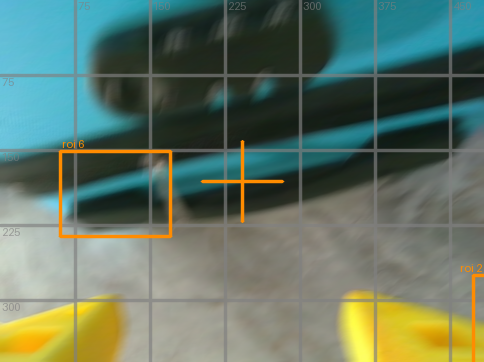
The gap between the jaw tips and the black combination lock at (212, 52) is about 8 centimetres.
